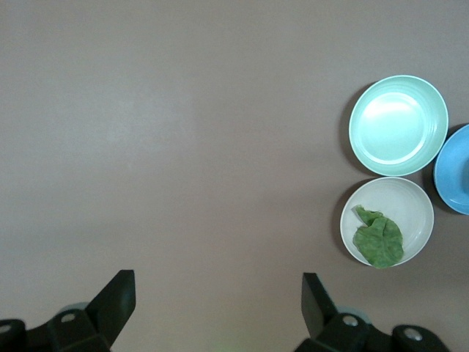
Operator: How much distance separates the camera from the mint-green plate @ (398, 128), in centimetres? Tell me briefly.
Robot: Around 57.9 centimetres.
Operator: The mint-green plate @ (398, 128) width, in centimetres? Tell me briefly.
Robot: I'd put it at 19.4 centimetres.
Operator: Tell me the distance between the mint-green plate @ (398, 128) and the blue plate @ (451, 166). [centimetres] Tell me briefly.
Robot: 14.1 centimetres
